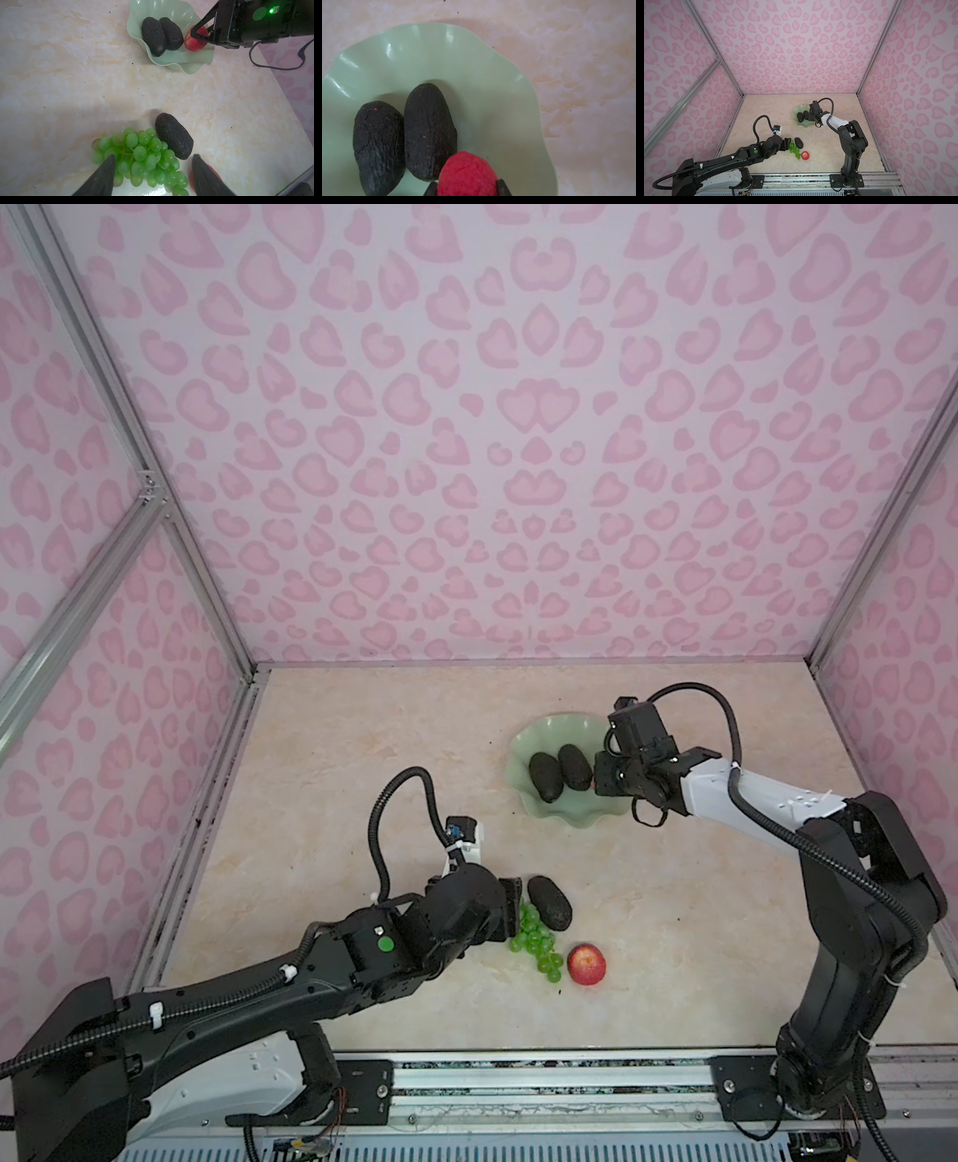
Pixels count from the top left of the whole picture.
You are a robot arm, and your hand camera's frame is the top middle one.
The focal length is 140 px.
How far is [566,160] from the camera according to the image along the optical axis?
6.10 inches

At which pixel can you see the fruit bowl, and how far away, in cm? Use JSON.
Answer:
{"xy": [504, 92], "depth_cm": 12.3}

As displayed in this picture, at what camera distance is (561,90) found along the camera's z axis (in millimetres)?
174

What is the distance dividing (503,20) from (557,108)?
0.13 m

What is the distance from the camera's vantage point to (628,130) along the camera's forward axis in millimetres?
161

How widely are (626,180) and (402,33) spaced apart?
0.26m

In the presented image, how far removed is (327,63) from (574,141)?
359 mm

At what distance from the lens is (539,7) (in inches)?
7.99

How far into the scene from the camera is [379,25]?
0.698 feet

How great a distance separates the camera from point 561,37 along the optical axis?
0.19 meters

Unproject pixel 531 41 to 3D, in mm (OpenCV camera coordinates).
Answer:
(65, -66, 191)

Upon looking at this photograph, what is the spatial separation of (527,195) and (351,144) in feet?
0.59

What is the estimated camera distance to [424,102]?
0.421 ft

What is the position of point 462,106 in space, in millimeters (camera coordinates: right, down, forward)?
(-20, 10, 162)

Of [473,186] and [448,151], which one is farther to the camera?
[448,151]

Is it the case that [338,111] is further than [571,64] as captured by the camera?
No

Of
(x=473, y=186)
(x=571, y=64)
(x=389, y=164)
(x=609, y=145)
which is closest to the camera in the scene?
(x=473, y=186)

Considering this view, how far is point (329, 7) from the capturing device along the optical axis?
229mm
